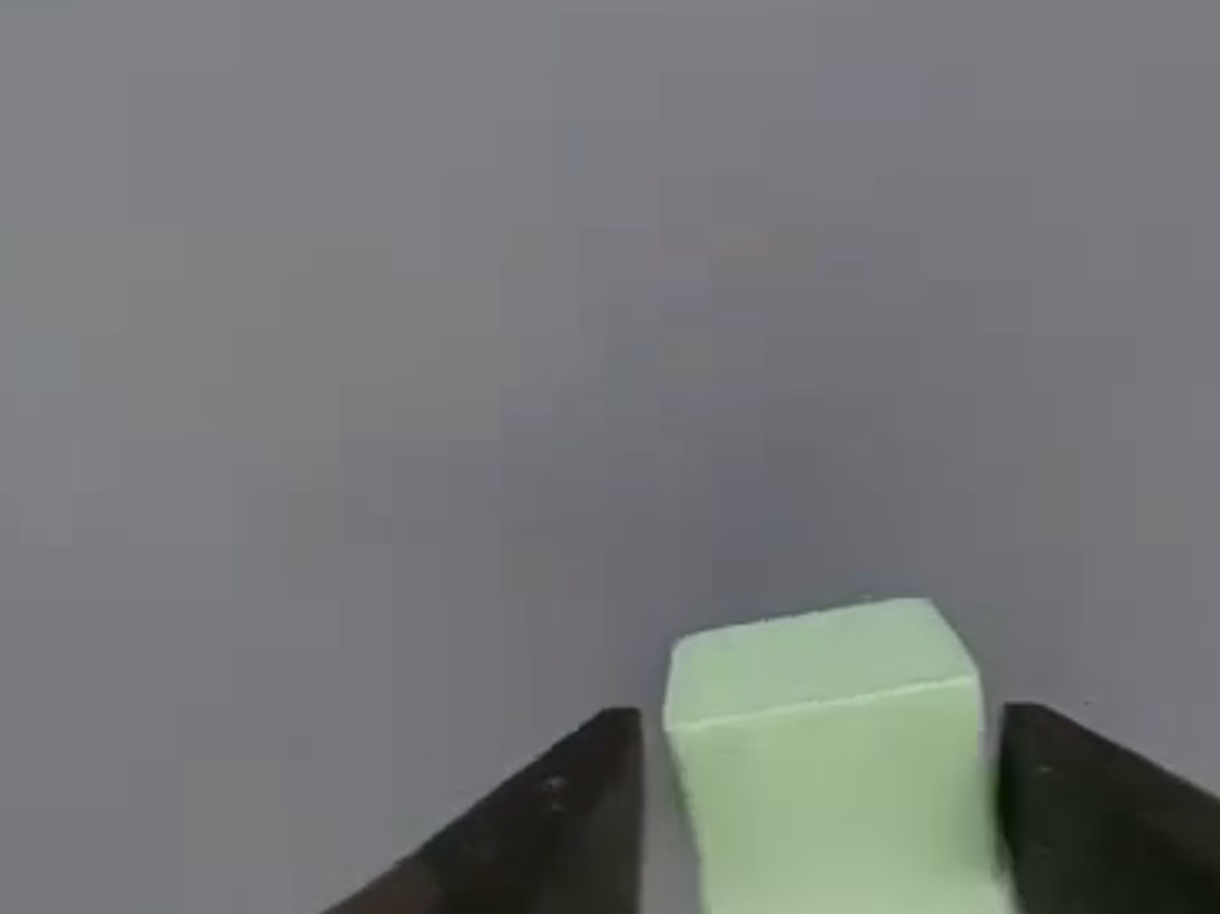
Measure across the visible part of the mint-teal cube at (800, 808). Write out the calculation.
Real size: about 2.8 cm
Edge pixels: (689, 827), (991, 777)
Apparent size = sqrt((991 - 689)^2 + (827 - 777)^2) = 306 px
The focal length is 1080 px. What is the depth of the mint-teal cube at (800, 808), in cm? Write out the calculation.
Depth = focal length * real size / apparent size = 1080 * 2.8 / 306 = 9.9 cm
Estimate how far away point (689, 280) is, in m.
0.13
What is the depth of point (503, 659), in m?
0.14
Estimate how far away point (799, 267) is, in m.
0.13
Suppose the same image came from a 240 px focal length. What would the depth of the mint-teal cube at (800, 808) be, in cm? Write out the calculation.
Depth = focal length * real size / apparent size = 240 * 2.8 / 306 = 2.2 cm
